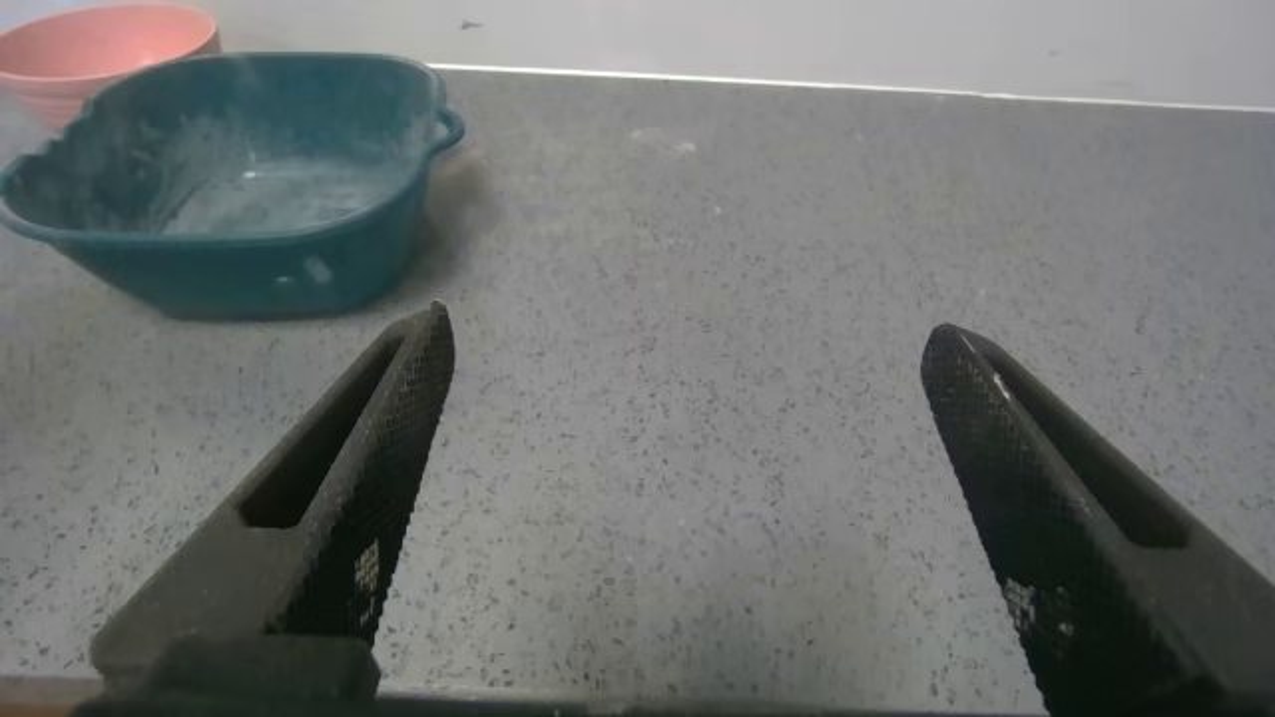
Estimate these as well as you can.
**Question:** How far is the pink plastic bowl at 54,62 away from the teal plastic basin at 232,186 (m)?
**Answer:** 0.195 m

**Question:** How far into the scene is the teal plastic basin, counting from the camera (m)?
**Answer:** 0.444 m

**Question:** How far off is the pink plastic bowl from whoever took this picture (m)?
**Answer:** 0.484 m

